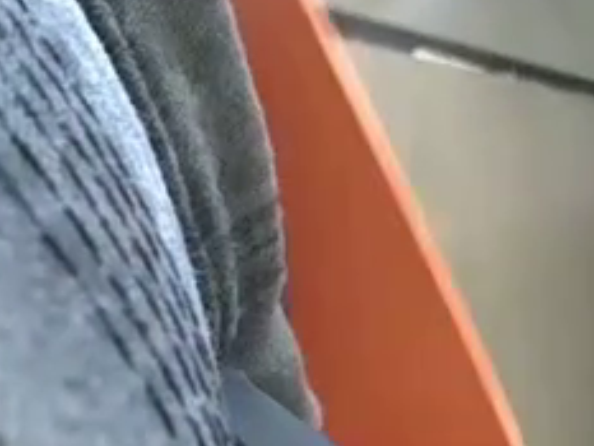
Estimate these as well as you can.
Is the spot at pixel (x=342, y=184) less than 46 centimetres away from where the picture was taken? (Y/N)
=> Y
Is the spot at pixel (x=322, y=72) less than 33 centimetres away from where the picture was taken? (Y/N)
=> Y
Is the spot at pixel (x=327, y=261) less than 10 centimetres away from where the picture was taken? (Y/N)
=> N
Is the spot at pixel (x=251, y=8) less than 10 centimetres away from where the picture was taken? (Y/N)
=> N
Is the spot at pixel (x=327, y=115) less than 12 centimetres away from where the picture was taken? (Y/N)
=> N
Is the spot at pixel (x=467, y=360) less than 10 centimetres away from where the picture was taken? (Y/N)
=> N
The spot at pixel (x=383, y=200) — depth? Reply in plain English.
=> 22.4 centimetres or so.
